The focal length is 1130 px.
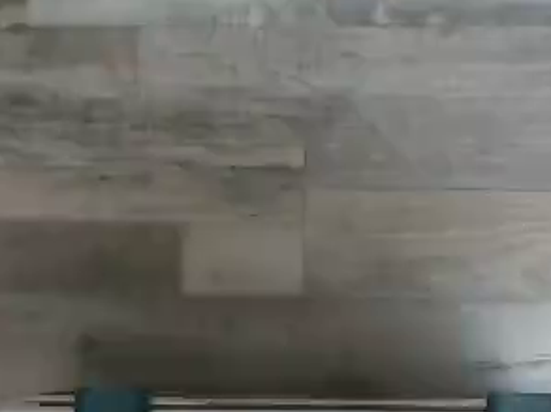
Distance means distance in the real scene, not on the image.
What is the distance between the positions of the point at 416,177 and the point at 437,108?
0.063 meters

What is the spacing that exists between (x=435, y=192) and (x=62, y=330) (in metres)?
0.348

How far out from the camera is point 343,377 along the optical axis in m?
0.984

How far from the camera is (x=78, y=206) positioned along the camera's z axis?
0.991 m

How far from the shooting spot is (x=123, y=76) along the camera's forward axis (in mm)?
997

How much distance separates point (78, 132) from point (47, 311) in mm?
159

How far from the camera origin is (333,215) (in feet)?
3.252

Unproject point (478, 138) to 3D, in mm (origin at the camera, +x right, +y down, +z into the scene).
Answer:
(177, -59, 998)

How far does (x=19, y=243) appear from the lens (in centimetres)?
98.9

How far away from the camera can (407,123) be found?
997 mm

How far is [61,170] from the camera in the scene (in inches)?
39.08

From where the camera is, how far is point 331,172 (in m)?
0.993

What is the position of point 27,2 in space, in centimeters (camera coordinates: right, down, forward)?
(-21.9, -17.9, 100.0)

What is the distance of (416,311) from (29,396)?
13.66 inches

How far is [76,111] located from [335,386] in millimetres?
331

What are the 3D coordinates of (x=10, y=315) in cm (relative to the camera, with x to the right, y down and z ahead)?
(-23.3, 9.6, 98.6)

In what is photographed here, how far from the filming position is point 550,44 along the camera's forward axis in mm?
1003

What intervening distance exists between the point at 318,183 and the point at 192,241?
0.122m
